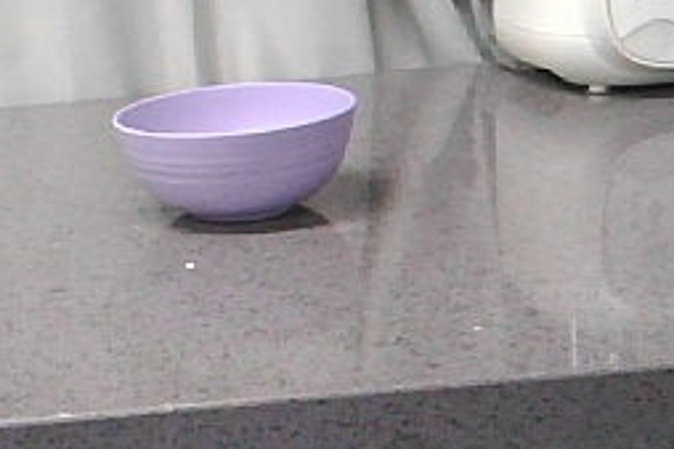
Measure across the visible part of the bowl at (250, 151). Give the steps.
Actual span ≈ 11.5 cm
Opposite edges: (126, 151), (343, 151)
Apparent span = 343 - 126 = 217 px
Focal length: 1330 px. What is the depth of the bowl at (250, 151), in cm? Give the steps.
Distance from the camera = focal length × actual span / apparent span = 1330 × 11.5 / 217 = 70.5 cm
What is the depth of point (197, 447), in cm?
50.9
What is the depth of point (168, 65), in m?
1.123
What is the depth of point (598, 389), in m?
0.504
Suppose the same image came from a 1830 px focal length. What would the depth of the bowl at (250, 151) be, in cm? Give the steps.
Distance from the camera = focal length × actual span / apparent span = 1830 × 11.5 / 217 = 97.0 cm
